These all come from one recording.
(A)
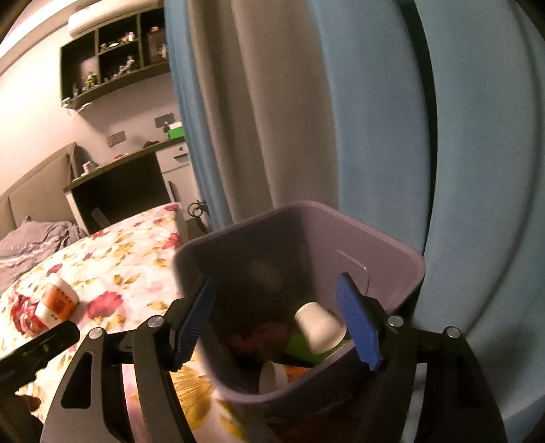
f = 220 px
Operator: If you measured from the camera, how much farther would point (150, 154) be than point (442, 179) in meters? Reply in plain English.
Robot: Point (150, 154) is farther from the camera than point (442, 179) by 1.071m.
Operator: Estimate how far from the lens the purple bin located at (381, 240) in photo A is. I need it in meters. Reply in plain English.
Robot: The purple bin located at (381, 240) in photo A is at a depth of 0.241m.
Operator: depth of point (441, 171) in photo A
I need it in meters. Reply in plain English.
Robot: Measured from the camera, point (441, 171) in photo A is 0.125m away.
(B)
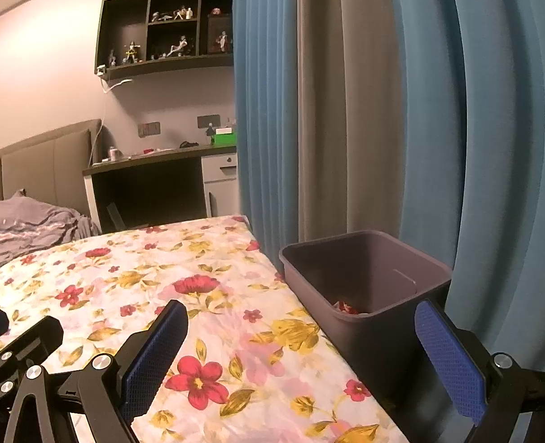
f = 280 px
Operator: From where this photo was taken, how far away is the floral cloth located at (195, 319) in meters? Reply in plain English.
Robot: From where the picture was taken, the floral cloth located at (195, 319) is about 0.377m away.
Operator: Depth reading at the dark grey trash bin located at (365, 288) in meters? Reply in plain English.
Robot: The photo places the dark grey trash bin located at (365, 288) at a depth of 0.592m.
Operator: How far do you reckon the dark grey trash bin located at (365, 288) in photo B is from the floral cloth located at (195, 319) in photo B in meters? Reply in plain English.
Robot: The segment joining the dark grey trash bin located at (365, 288) in photo B and the floral cloth located at (195, 319) in photo B has a length of 0.389m.
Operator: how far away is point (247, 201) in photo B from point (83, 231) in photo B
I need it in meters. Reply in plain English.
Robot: The 3D distance between point (83, 231) in photo B and point (247, 201) in photo B comes to 0.974m.
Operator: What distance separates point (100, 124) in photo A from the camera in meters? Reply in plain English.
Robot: The z-distance from the camera to point (100, 124) in photo A is 1.296m.
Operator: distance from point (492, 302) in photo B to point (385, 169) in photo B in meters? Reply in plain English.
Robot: Point (492, 302) in photo B and point (385, 169) in photo B are 0.326m apart.
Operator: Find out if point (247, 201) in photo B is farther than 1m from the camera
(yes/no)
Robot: yes
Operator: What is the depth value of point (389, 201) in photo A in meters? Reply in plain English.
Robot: The camera is separated from point (389, 201) in photo A by 0.218m.
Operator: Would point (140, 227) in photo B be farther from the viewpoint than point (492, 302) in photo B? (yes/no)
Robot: yes
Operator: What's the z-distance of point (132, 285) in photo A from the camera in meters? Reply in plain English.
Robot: The depth of point (132, 285) in photo A is 0.285m.
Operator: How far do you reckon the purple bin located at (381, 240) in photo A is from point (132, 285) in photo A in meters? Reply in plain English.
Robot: The straight-line distance between the purple bin located at (381, 240) in photo A and point (132, 285) in photo A is 0.368m.
